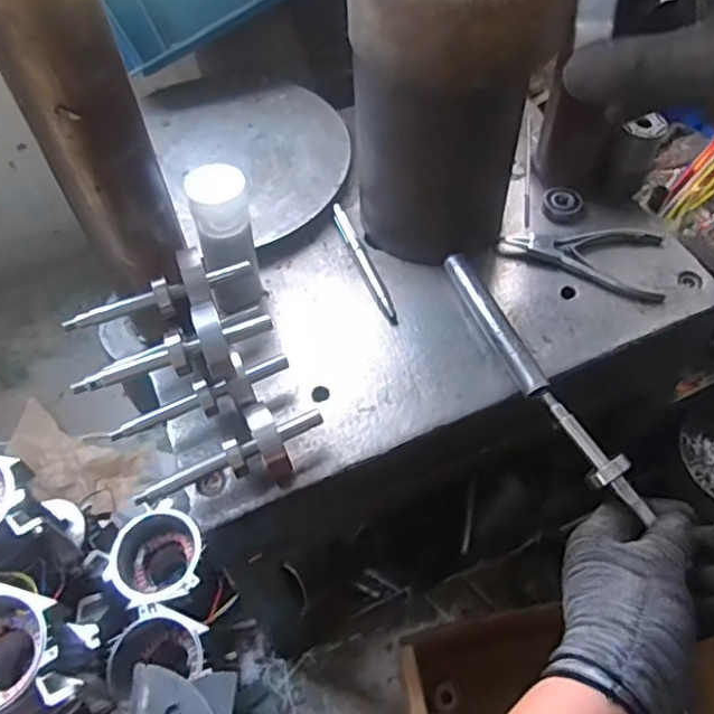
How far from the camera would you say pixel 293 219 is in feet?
1.919

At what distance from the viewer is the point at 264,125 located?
0.661m

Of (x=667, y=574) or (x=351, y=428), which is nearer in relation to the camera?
(x=667, y=574)

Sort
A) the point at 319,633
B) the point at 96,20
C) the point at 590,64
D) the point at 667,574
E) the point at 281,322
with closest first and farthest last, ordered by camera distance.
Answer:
the point at 590,64, the point at 96,20, the point at 667,574, the point at 281,322, the point at 319,633

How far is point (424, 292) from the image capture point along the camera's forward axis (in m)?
0.564

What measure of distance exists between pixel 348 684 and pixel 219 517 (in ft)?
1.493

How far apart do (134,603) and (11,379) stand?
487 mm

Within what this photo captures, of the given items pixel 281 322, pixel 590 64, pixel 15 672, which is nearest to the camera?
pixel 590 64

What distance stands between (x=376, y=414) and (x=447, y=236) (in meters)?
0.171

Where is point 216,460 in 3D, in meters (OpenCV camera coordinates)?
(-0.100, 0.072, 0.477)

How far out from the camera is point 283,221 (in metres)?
0.583

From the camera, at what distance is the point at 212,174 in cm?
47.4

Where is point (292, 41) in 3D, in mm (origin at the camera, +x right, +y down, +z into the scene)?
(-77, -377, 762)

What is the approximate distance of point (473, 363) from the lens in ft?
1.708

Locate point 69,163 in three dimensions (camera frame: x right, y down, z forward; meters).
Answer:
(-0.174, -0.118, 0.391)

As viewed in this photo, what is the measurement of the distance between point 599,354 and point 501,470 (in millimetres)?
342

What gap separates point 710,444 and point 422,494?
0.332 meters

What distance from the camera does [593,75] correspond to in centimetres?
29.5

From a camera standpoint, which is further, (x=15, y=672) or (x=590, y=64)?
(x=15, y=672)

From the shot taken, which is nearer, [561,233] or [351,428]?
[351,428]

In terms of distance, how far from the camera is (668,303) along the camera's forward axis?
547 mm

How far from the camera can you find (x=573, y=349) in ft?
1.723

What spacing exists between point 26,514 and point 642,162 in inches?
26.43
